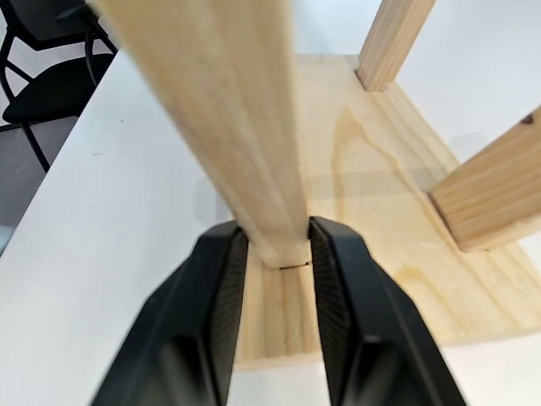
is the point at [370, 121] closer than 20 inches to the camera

Yes

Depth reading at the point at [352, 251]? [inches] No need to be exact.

Close to 3 inches.

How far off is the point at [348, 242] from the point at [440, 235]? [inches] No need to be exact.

Approximately 4 inches.

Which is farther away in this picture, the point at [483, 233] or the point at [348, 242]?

The point at [483, 233] is the more distant one.

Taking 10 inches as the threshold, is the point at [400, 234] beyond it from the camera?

No

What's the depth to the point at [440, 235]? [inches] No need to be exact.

The point at [440, 235] sits about 5 inches away.

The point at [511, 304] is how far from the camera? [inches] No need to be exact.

5 inches.

